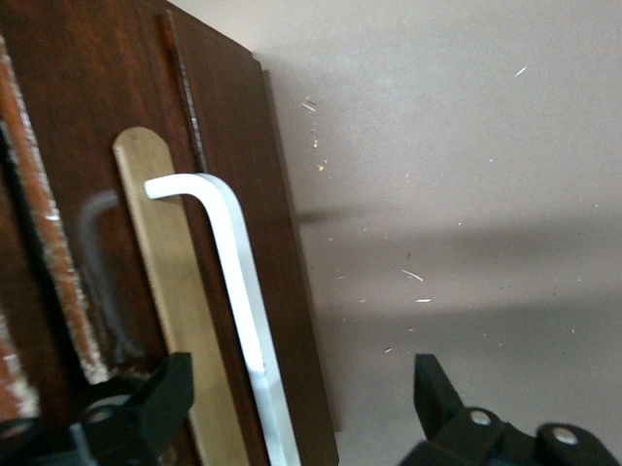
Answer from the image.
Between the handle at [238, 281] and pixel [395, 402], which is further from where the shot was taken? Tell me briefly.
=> Pixel [395, 402] is further.
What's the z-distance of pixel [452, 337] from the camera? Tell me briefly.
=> Close to 28.0 centimeters.
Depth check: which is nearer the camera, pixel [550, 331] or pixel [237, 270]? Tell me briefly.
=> Going with pixel [237, 270].
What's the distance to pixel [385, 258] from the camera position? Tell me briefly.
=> About 28.3 centimeters from the camera.
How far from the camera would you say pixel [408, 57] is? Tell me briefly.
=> That's 24.9 centimeters.
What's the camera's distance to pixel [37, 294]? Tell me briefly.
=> Approximately 11.2 centimeters.
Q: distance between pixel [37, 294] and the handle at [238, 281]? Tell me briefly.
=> That's roughly 6.5 centimeters.
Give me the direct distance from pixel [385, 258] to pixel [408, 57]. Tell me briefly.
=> That's roughly 14.0 centimeters.
